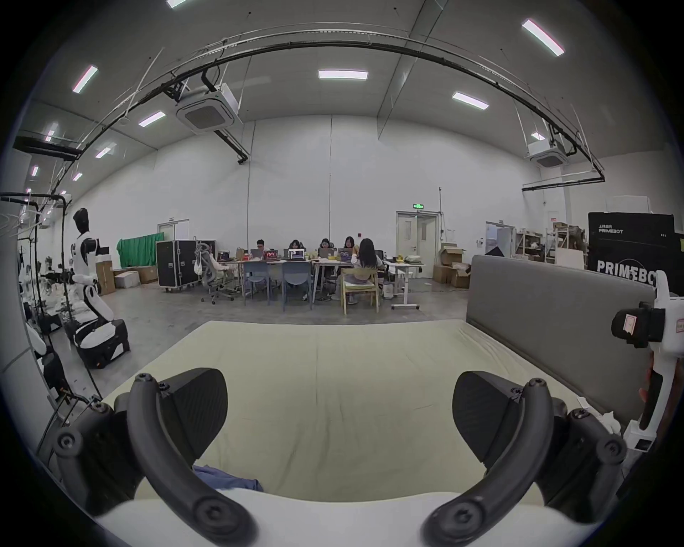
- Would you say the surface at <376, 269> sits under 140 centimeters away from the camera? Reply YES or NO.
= NO
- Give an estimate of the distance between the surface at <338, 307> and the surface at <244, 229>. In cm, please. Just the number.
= 426.5
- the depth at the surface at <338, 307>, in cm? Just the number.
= 347.7
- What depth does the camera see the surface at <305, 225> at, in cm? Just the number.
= 587.5
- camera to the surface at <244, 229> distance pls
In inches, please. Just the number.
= 227.9
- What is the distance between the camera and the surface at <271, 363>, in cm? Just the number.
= 88.1
